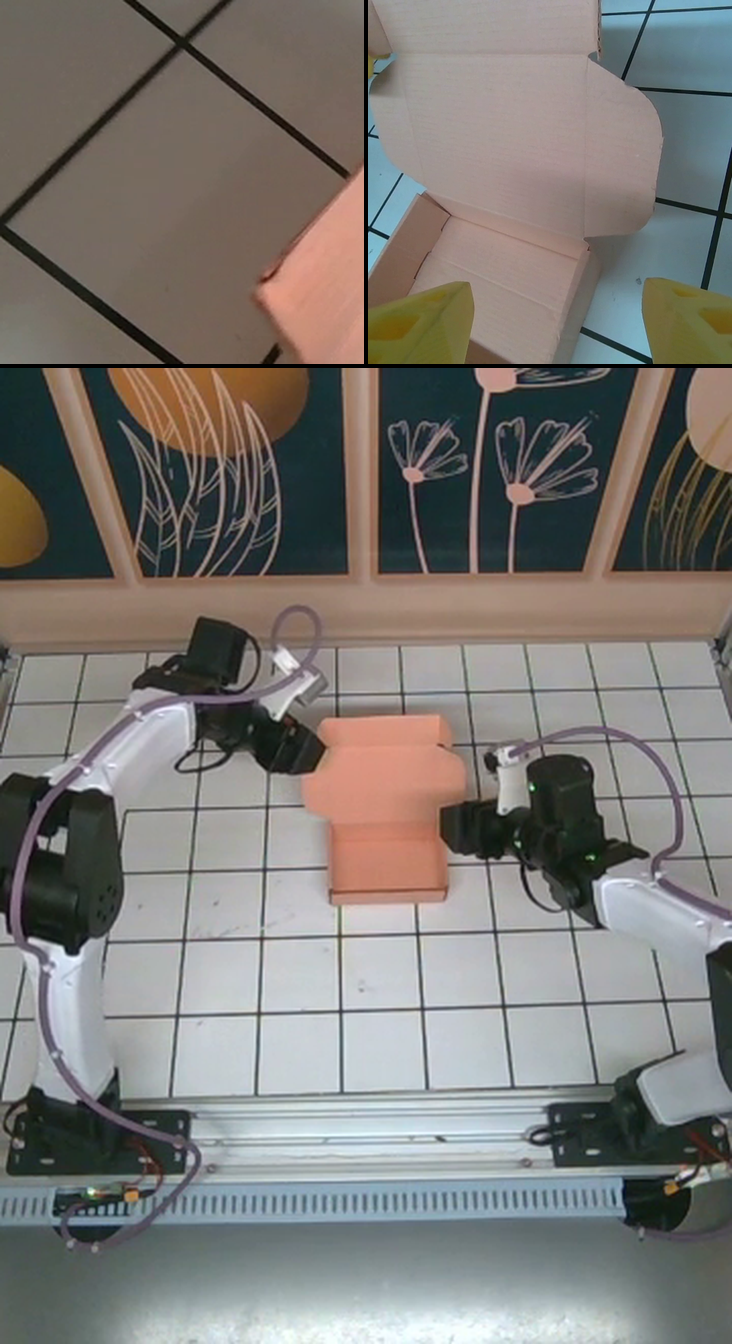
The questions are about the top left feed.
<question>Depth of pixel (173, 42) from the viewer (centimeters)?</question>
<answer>It's about 25.1 cm away.</answer>
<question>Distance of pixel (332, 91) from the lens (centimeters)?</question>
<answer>That's 25.5 cm.</answer>
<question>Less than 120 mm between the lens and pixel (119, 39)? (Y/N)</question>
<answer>N</answer>
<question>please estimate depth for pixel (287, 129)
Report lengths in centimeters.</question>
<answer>Approximately 24.5 cm.</answer>
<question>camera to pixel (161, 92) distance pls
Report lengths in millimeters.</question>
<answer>I'd estimate 242 mm.</answer>
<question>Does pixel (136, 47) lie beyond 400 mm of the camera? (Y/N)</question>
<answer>N</answer>
